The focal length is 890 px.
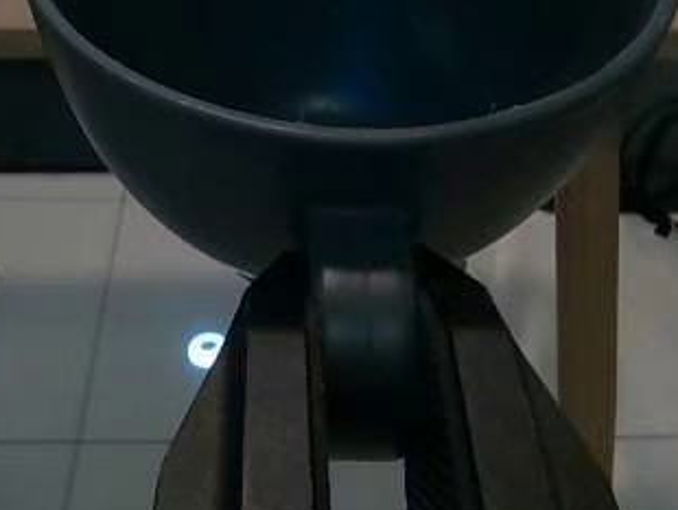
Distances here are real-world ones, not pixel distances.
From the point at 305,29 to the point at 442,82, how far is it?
0.028 m

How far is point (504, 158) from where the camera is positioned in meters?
0.101

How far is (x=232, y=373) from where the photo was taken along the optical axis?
8.3cm

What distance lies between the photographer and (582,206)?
0.700 metres

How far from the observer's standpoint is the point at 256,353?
0.083 meters

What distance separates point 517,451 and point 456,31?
4.04 inches

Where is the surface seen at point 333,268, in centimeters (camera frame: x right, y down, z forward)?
(-0.1, 0.1, 9.5)

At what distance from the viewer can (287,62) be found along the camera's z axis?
0.173m

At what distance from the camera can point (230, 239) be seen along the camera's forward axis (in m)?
0.124

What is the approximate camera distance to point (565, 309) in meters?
0.753

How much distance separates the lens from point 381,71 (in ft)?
0.566

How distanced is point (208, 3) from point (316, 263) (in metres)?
0.080

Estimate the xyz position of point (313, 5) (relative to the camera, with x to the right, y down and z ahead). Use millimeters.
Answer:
(-5, -48, 167)

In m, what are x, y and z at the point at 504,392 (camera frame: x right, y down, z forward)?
(0.014, 0.012, 0.081)

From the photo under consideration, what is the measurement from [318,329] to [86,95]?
0.042 metres

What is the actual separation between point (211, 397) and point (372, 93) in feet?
0.344

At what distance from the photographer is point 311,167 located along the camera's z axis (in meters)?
0.096
